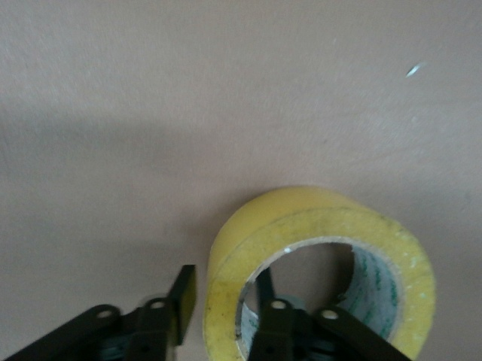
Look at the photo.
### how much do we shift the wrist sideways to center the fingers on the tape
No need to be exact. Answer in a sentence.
It's 3 inches to the right.

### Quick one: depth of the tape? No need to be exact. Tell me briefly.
6 inches, roughly.

